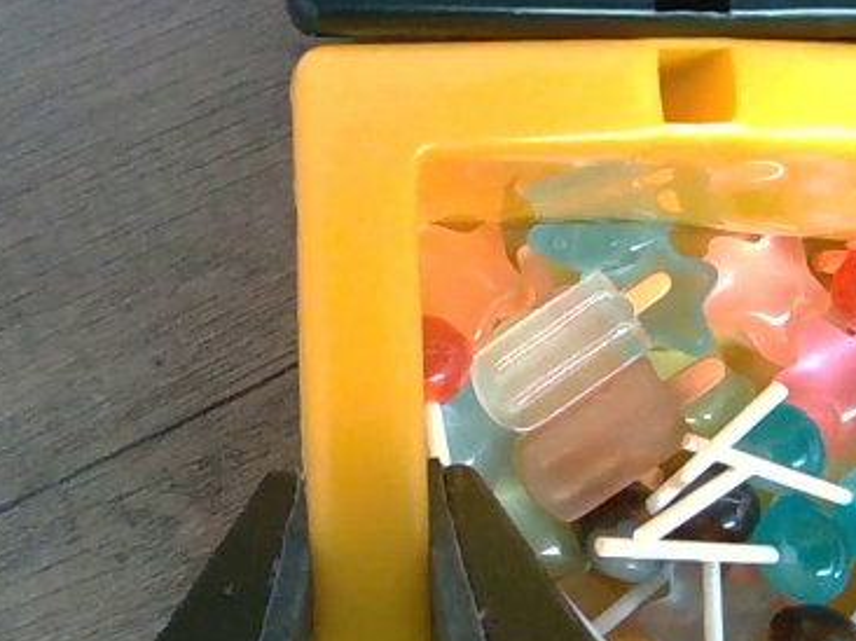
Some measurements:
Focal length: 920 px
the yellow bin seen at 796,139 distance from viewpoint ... 90 mm
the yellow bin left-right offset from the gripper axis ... 42 mm right
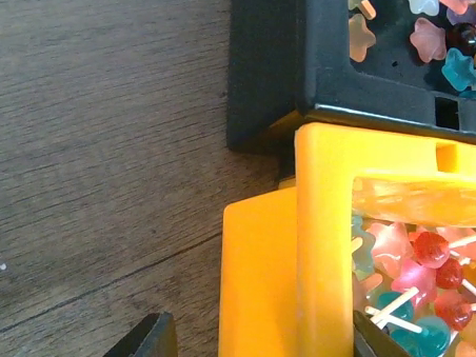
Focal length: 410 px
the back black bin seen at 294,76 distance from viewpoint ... 104 mm
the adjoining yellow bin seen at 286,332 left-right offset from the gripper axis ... 7 mm right
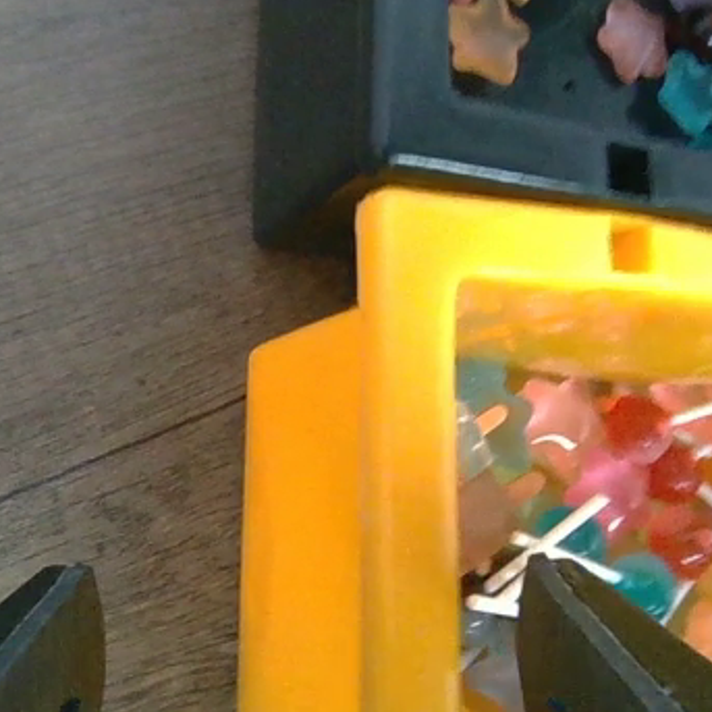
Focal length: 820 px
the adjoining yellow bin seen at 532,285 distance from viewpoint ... 100 mm
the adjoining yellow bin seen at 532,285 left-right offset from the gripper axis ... 27 mm right
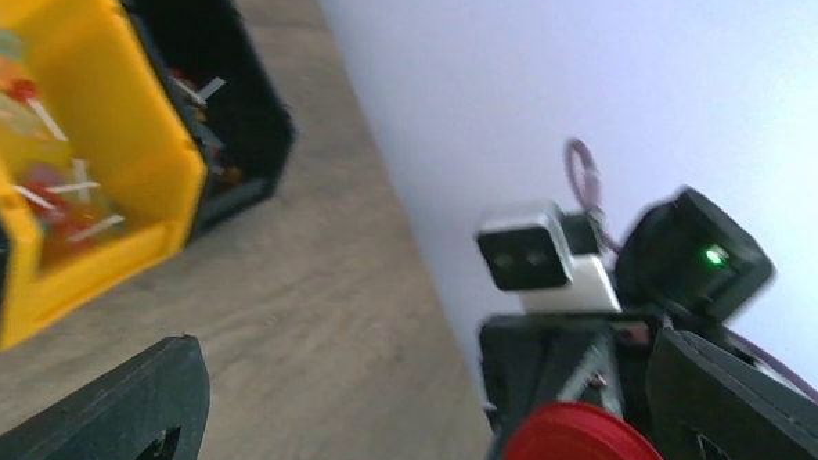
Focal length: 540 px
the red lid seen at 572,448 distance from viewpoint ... 183 mm
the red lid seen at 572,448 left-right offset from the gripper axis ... 49 mm right
